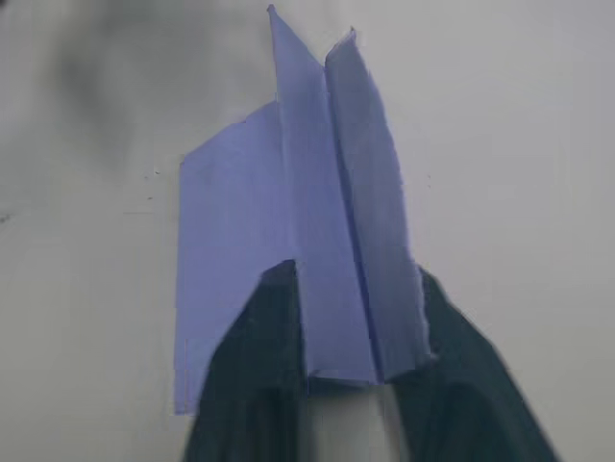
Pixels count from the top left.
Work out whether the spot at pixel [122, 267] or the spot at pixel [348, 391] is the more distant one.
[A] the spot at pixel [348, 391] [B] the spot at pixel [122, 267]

[B] the spot at pixel [122, 267]

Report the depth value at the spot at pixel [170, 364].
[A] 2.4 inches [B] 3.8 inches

[B] 3.8 inches

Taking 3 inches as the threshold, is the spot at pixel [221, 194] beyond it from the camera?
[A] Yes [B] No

[A] Yes

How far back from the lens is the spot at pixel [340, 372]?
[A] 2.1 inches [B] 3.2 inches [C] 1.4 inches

[B] 3.2 inches

